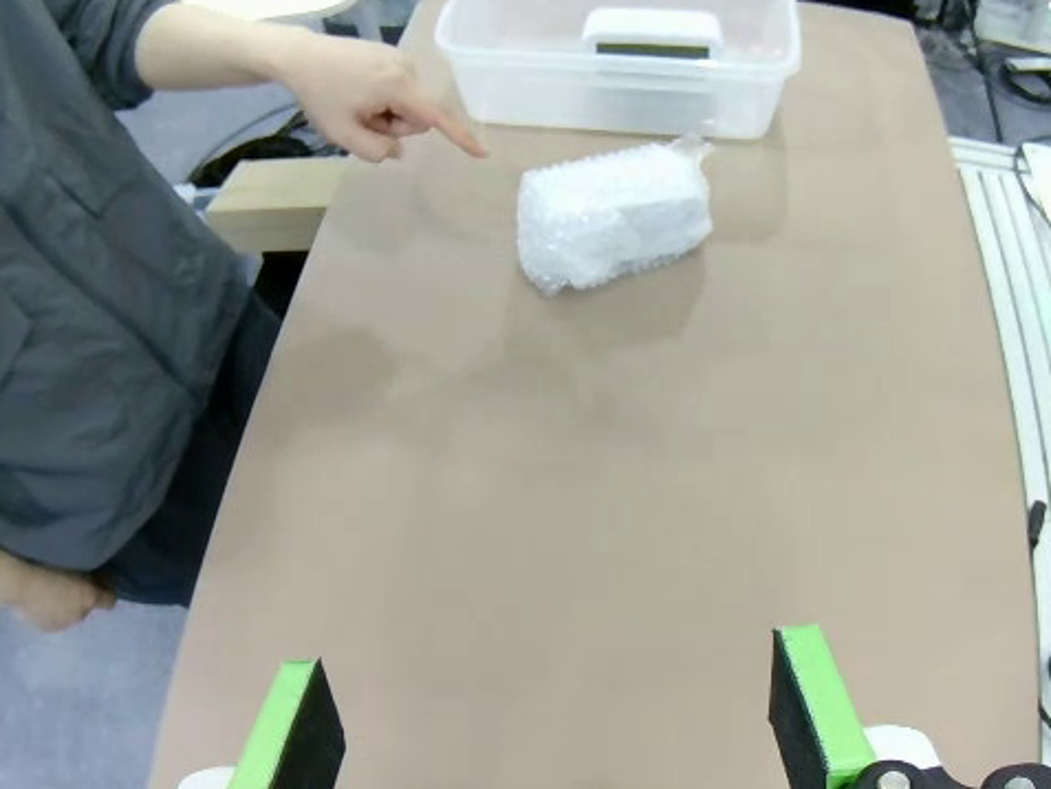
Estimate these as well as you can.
(1) Is it the bubble-wrapped clock at 611,219 or the bare white clock at 653,34 that's farther from the camera?
Solution: bare white clock
(2) Looking at the bubble-wrapped clock at 611,219, how wide is it in m? Digits only.
Solution: 0.10
(3) What's the overall length of the bubble-wrapped clock at 611,219 in m? Digits only.
Solution: 0.15
